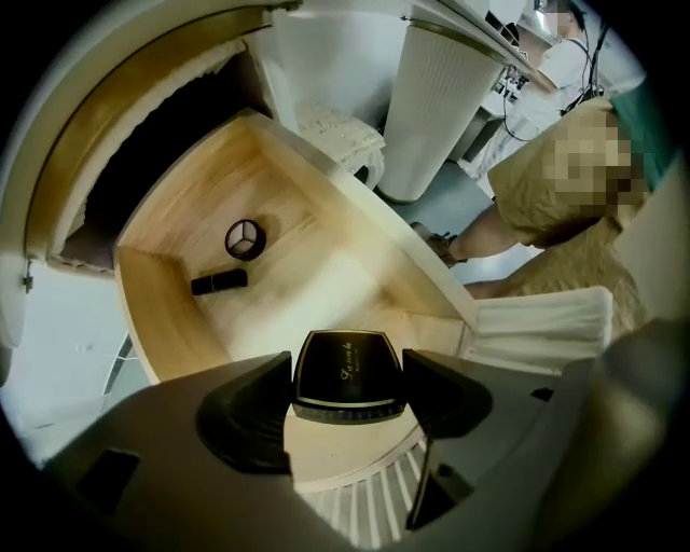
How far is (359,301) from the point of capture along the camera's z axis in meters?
0.18

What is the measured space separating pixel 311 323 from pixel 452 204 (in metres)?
1.01

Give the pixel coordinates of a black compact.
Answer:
(347, 373)

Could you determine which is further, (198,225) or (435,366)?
(198,225)

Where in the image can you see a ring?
(244, 239)

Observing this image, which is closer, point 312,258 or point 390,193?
point 312,258

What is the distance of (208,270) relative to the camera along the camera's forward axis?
0.18 m

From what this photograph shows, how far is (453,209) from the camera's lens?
0.79 meters

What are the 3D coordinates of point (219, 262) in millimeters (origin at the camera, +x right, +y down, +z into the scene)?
(-164, -16, 180)

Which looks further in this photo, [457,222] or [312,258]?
[457,222]

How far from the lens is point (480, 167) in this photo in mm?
1049

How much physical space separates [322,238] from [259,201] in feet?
0.34

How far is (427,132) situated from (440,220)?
48.7 cm

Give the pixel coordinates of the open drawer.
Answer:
(163, 325)

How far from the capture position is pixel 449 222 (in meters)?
0.78

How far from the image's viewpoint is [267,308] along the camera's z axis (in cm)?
17.3

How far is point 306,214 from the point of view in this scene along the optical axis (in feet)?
0.62

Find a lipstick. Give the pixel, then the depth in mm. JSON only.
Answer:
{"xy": [220, 283], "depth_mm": 163}

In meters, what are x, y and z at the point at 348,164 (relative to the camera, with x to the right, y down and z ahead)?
(0.009, -0.294, 0.383)

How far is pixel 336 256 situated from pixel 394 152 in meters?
0.62

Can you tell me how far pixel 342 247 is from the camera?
18.5cm
